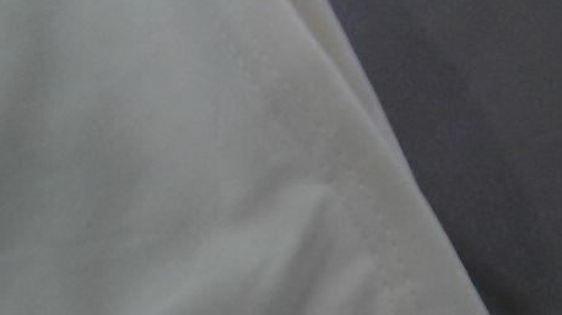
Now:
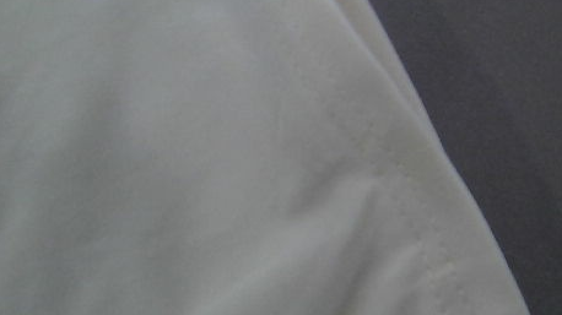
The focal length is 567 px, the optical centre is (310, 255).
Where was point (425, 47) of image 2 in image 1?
[389, 32]
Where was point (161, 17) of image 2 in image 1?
out of view
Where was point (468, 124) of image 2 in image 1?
[437, 118]
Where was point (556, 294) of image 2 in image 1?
[535, 306]
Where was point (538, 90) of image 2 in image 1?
[513, 80]
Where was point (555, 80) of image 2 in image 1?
[532, 70]
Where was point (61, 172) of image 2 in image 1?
out of view
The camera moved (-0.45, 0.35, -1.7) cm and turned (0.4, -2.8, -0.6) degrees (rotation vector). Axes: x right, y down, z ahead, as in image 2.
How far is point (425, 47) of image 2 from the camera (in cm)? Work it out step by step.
Same point in image 1: (389, 32)
Lens distortion: small
Without the rotation = (389, 32) rotated by (-0.4, 2.8, 0.6) degrees = (420, 36)
Parallax in y = 36 - 47 = -11 px
Pixels from centre = 36 - 255 = -219 px
Depth = (focal length * move down - pixels from centre * move ahead) / parallax = (567 * 0.35 - (-219) * (-1.7)) / (-11) = (198.45 - 372.3) / (-11) = -173.85 / (-11) = 15.8 cm
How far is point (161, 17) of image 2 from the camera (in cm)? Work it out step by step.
Same point in image 1: out of view, so can't triangulate
Depth by eye ≈ 15.2 cm
